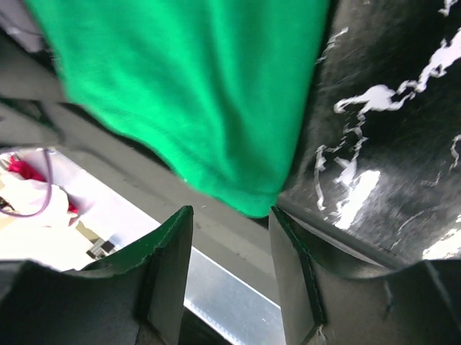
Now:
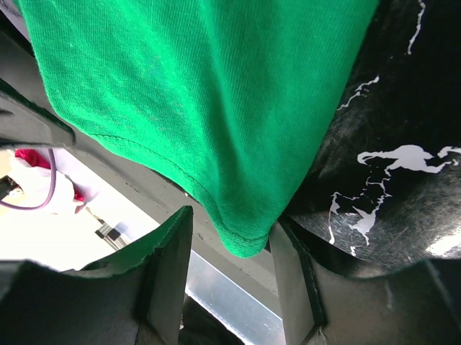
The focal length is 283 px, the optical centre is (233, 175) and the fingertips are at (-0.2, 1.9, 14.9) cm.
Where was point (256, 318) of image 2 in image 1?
[253, 314]
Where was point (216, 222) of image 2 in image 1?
[219, 185]
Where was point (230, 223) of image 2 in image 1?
[235, 179]
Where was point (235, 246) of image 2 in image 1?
[240, 203]
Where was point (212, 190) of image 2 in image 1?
[213, 157]
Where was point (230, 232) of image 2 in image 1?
[236, 189]
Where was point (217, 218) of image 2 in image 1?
[220, 182]
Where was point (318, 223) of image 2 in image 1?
[308, 184]
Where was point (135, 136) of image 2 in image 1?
[140, 110]
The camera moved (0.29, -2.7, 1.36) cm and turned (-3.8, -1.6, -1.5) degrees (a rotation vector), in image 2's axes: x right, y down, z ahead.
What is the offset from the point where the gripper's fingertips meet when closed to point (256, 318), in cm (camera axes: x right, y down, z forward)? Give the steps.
Match in image 1: (253, 314)
Lens distortion: small
Corrected for the turn = (253, 314) rotated by (3.8, 1.6, 1.5) degrees = (257, 292)
Shift in y = 292 − 318 = -26 px
Pixels from centre = 292 − 175 = 117 px
Depth = (focal length × move down − pixels from centre × move ahead) / shift = (283 × (-2.7) − 117 × 1.36) / (-26) = (-764.1 − 159.12) / (-26) = -923.22 / (-26) = 35.5 cm
Right of the camera ≈ 2.9 cm
Down from the camera ≈ 18.2 cm
Offset = (right, down, depth) − fingertips = (2.9, 18.2, 35.5) − (-0.2, 1.9, 14.9) = (3.1, 16.3, 20.6) cm
Between the fingers? no
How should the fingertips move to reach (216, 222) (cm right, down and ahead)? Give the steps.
Match in image 1: (219, 185)
Lens distortion: small
Corrected for the turn = (219, 185) rotated by (3.8, 1.6, 1.5) degrees = (227, 166)
Shift in y = 166 − 222 = -56 px
Pixels from centre = 166 − 175 = -9 px
Depth = (focal length × move down − pixels from centre × move ahead) / shift = (283 × (-2.7) − (-9) × 1.36) / (-56) = (-764.1 − (-12.24)) / (-56) = -751.86 / (-56) = 13.4 cm
Right of the camera = (x − centre x) × depth / focal length = (216 − 233) × 13.4 / 283 = -0.8 cm
Down from the camera = (y − centre y) × depth / focal length = (222 − 175) × 13.4 / 283 = 2.2 cm
Offset = (right, down, depth) − fingertips = (-0.8, 2.2, 13.4) − (-0.2, 1.9, 14.9) = (-0.6, 0.3, -1.5) cm
Between the fingers? yes
